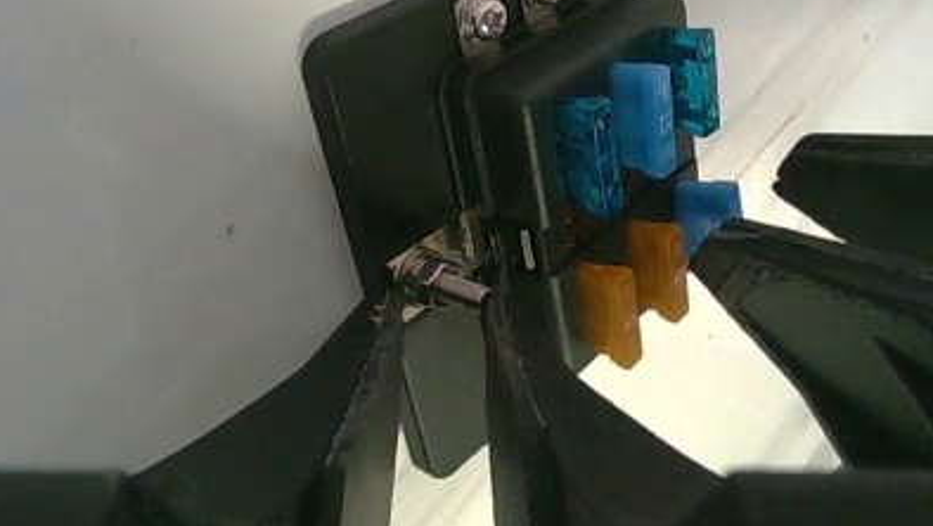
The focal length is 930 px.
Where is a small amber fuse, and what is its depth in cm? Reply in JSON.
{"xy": [609, 285], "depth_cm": 14.5}
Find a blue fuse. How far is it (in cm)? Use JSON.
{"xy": [640, 84], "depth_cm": 13.7}
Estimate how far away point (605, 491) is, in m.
0.072
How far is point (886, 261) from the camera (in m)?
0.131
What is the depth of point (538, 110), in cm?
13.1
